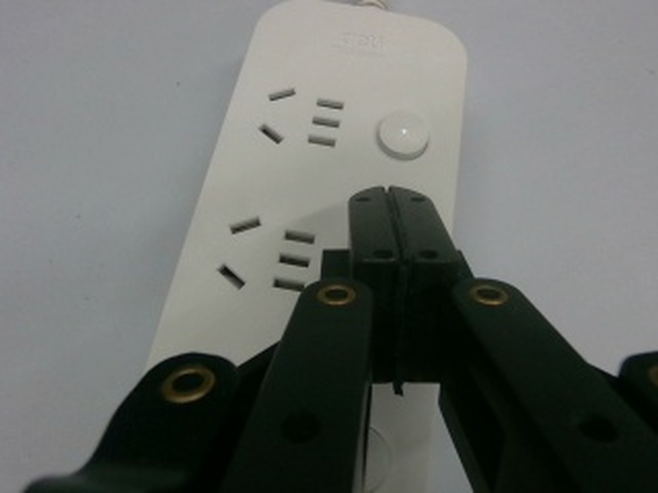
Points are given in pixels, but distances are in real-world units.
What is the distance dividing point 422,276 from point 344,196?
4.8 cm

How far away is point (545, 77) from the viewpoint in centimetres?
17.8

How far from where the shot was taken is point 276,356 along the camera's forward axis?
0.206ft

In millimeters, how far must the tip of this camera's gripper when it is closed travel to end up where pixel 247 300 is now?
36

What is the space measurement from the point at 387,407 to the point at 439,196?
6.0 cm

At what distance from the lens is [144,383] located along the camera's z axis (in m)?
0.062

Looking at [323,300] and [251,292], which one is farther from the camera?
[251,292]

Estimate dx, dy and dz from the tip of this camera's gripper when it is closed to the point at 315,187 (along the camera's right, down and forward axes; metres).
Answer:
(-0.014, -0.011, 0.015)

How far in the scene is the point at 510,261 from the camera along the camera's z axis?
149 mm

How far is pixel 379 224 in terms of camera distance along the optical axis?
9.1cm

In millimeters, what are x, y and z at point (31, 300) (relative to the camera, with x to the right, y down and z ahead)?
(-91, 17, 142)

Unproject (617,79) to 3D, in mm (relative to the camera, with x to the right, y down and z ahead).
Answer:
(120, -70, 178)

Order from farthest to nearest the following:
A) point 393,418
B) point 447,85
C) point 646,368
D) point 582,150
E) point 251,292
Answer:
point 582,150
point 447,85
point 251,292
point 393,418
point 646,368

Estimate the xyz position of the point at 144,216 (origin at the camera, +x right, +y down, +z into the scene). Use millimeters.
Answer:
(-61, -10, 152)

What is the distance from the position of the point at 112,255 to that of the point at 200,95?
2.65 inches

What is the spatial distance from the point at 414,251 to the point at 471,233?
0.262 ft

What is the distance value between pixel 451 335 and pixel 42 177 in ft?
0.491

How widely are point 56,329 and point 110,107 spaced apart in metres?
0.082

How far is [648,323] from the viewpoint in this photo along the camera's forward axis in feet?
0.462

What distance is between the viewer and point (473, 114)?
0.560 ft

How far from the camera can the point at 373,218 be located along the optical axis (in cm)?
9.3

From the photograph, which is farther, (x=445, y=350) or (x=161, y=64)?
(x=161, y=64)

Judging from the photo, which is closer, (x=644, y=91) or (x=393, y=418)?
(x=393, y=418)

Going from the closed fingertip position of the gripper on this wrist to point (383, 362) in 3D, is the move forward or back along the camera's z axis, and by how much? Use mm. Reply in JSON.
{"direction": "back", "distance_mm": 23}

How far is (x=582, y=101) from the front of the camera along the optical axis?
6.82 inches

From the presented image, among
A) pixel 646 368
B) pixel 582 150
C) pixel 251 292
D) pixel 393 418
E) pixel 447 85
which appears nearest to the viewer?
pixel 646 368

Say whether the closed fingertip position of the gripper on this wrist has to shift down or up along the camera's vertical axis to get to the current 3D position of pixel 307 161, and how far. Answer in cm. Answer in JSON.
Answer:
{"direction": "up", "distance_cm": 1.9}
